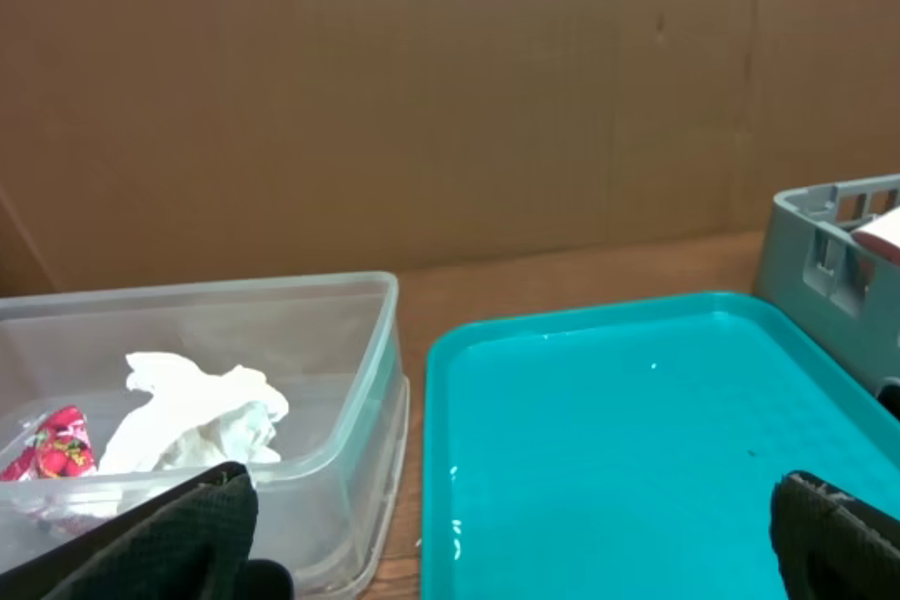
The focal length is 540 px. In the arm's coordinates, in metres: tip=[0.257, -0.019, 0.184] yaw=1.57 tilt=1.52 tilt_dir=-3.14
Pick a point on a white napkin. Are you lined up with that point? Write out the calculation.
White napkin: at (202, 425)
Spot straight below the gripper: below the picture
Offset right in the picture ≈ -0.198 m
Offset up in the picture ≈ 0.179 m
Picture right, in the arm's axes = (cos(yaw), sin(yaw)) = (cos(1.57), sin(1.57)) = (0.001, 1.000)
Picture up, in the arm's axes = (-sin(yaw), cos(yaw)) = (-1.000, 0.001)
Move = offset right × picture right + offset up × picture up = -0.198 × (0.001, 1.000) + 0.179 × (-1.000, 0.001) = (-0.179, -0.198) m
Target = tip + move = (0.257, -0.019) + (-0.179, -0.198) = (0.078, -0.217) m
Length of the move = √((-0.179)² + (-0.198)²) = 0.267 m
Lined up (within 0.02 m)? 0.267 ≥ 0.02, so no
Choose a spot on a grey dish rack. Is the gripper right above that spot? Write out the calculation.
Grey dish rack: at (854, 299)
Spot straight below the gripper: below the picture
Offset right in the picture ≈ 0.235 m
Offset up in the picture ≈ 0.273 m
Picture right, in the arm's axes = (cos(yaw), sin(yaw)) = (cos(1.57), sin(1.57)) = (0.001, 1.000)
Picture up, in the arm's axes = (-sin(yaw), cos(yaw)) = (-1.000, 0.001)
Move = offset right × picture right + offset up × picture up = 0.235 × (0.001, 1.000) + 0.273 × (-1.000, 0.001) = (-0.273, 0.235) m
Target = tip + move = (0.257, -0.019) + (-0.273, 0.235) = (-0.016, 0.216) m
Length of the move = √((-0.273)² + 0.235²) = 0.360 m
Lined up (within 0.02 m)? 0.360 ≥ 0.02, so no
